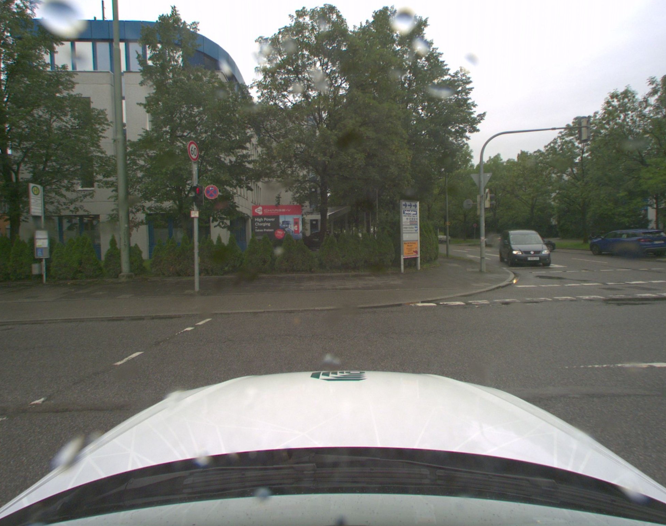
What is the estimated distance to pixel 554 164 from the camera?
29.3 metres

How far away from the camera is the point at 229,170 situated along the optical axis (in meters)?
13.3

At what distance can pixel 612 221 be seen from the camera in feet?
123

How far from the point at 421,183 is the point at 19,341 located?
18.6 metres

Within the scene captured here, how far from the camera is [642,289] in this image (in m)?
9.02

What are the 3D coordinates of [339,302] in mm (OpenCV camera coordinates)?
(167, 950, 8387)

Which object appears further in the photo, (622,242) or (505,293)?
(622,242)

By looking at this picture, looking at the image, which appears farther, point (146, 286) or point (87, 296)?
point (146, 286)

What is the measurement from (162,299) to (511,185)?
37.4m

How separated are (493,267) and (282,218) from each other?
9674mm

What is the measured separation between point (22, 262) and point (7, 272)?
0.62 m

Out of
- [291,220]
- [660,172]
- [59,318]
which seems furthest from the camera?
[660,172]

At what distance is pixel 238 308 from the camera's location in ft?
26.1

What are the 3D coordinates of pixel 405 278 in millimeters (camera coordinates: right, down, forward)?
(2554, 527, 11734)

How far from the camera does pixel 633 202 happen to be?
1439 inches

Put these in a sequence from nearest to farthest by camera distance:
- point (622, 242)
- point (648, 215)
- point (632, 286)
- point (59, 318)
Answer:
point (59, 318)
point (632, 286)
point (622, 242)
point (648, 215)

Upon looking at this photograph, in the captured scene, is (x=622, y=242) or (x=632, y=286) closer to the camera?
(x=632, y=286)

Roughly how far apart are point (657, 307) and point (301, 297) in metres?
7.77

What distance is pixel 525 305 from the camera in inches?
296

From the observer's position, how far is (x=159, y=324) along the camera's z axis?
6.71 meters

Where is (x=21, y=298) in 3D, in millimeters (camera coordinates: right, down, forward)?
(-9099, 1002, 9790)

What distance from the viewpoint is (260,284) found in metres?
11.1

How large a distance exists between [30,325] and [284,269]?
7461 millimetres
